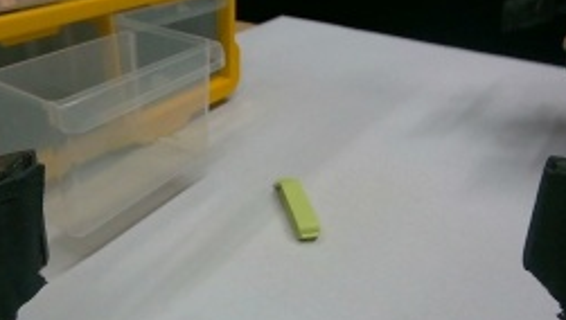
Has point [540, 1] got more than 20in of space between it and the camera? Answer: No.
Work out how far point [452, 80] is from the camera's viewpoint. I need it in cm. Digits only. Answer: 53.7
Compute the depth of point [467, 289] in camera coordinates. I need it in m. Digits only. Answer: 0.271
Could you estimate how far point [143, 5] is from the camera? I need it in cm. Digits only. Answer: 35.1
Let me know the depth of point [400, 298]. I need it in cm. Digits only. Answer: 26.3
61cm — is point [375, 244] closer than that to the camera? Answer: Yes.
